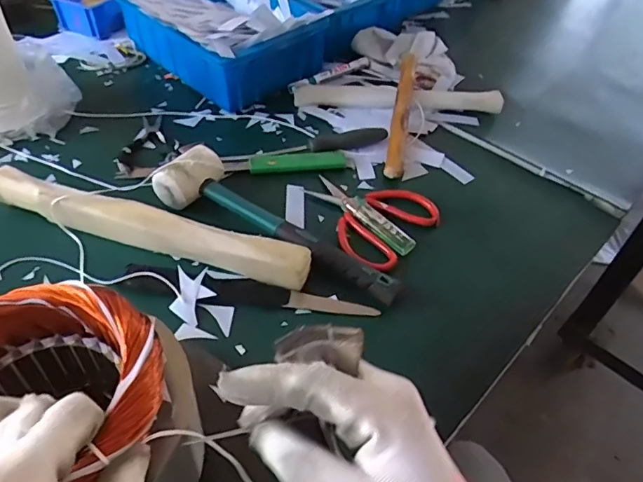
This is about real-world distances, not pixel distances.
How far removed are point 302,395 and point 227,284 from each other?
0.856 ft

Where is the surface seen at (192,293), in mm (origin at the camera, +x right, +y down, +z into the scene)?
(-119, 49, 450)

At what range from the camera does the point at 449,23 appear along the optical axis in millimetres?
882

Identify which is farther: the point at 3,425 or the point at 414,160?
the point at 414,160

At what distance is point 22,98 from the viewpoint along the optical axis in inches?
22.82

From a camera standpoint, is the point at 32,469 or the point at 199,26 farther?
the point at 199,26

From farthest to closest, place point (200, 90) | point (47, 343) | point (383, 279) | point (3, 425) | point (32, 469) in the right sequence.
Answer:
point (200, 90)
point (383, 279)
point (47, 343)
point (3, 425)
point (32, 469)

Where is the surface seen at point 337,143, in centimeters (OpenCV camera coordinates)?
(2.0, -12.1, 61.2)

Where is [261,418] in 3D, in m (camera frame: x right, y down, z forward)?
(-0.029, 0.086, 0.236)

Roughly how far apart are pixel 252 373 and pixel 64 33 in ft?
2.491

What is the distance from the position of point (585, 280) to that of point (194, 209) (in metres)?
1.248

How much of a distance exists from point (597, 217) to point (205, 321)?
1.466 feet

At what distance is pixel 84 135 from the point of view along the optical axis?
613 mm

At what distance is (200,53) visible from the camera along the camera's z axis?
2.001 ft

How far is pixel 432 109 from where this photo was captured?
26.66 inches

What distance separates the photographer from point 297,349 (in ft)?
0.791

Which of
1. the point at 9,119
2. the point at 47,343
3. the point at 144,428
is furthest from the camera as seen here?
the point at 9,119

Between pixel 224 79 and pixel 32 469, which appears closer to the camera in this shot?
pixel 32 469

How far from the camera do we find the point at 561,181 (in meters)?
0.596

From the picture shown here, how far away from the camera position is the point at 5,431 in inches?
8.01

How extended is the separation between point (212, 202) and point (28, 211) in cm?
18.6

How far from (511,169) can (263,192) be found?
30.7 cm

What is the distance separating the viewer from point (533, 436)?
52.15 inches
